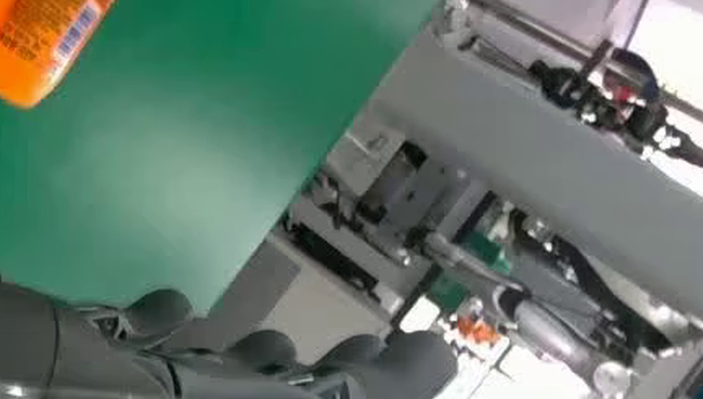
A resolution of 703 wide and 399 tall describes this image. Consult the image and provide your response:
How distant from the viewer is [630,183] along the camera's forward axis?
135.9 cm

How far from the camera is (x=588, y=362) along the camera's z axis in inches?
64.53

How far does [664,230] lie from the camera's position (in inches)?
53.17

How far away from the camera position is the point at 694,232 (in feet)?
4.410

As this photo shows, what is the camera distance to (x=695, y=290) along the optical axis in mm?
1343

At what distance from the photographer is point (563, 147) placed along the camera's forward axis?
1375 millimetres

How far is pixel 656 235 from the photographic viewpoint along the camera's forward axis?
1.352 meters
